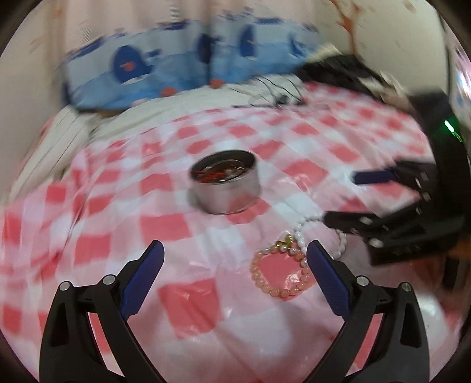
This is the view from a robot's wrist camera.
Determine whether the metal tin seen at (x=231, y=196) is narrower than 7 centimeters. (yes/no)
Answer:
no
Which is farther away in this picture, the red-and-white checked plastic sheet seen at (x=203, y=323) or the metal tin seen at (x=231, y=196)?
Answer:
the metal tin
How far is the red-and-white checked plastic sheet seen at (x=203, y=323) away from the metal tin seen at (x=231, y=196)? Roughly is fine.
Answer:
15 centimeters
